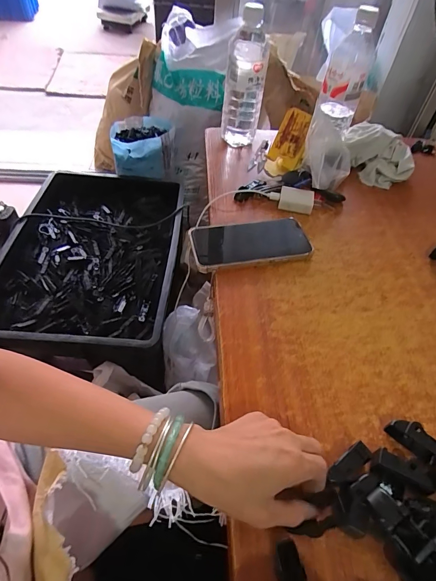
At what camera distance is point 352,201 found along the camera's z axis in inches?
23.24

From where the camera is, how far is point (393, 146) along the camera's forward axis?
0.620m

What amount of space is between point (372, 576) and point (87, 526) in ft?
0.982

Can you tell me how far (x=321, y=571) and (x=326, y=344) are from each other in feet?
0.690

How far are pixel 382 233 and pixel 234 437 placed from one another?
1.373ft

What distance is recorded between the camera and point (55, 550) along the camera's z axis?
0.282 meters

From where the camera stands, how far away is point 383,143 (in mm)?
625

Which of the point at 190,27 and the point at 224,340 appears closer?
the point at 224,340

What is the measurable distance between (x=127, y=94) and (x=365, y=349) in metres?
1.230

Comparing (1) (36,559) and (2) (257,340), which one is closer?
(1) (36,559)

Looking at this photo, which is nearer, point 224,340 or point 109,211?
point 224,340

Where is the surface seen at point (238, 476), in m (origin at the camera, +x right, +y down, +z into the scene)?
(0.014, 0.131, 0.245)

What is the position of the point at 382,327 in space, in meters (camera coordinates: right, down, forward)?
(0.203, 0.046, 0.428)

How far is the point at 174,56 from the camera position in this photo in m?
1.159

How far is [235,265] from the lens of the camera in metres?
0.465

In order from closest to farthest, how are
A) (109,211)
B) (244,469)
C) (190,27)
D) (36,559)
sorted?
(244,469) → (36,559) → (109,211) → (190,27)

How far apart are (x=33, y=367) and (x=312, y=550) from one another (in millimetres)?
271

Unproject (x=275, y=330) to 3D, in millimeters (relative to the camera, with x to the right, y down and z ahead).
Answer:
(69, 48, 411)

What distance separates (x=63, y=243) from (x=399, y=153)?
821mm

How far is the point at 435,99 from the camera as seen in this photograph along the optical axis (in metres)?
1.303

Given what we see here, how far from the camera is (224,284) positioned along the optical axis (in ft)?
1.476

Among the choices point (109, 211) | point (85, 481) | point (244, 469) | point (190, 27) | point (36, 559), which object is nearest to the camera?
point (244, 469)

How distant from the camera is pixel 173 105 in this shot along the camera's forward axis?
3.785ft
